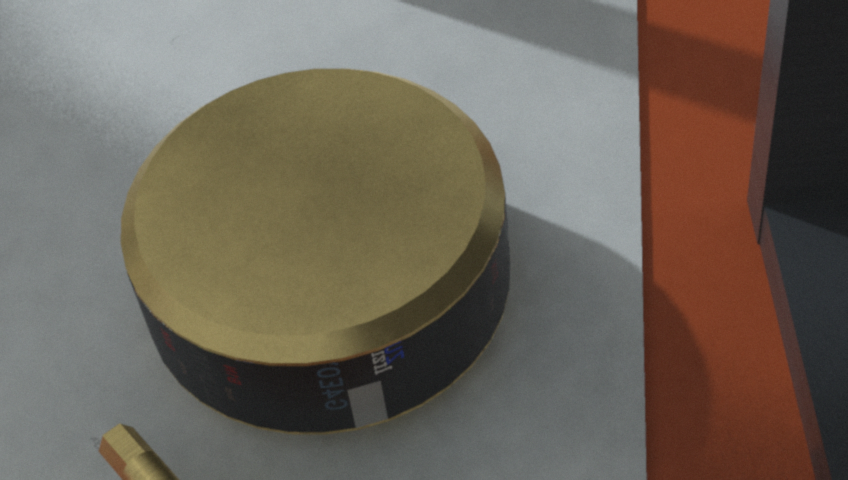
pixel (531, 17) range from camera - 413mm.
pixel (165, 182) depth value - 338mm.
distance from the can near (320, 249) to pixel (531, 17) - 121mm.
Euclidean distance pixel (733, 65) to pixel (387, 385) - 140mm.
distance pixel (165, 182) to pixel (210, 185) - 10mm.
pixel (210, 185) depth - 336mm.
pixel (754, 366) distance from pixel (241, 295) - 114mm.
pixel (733, 65) or pixel (241, 295) in front - Pixel (241, 295).
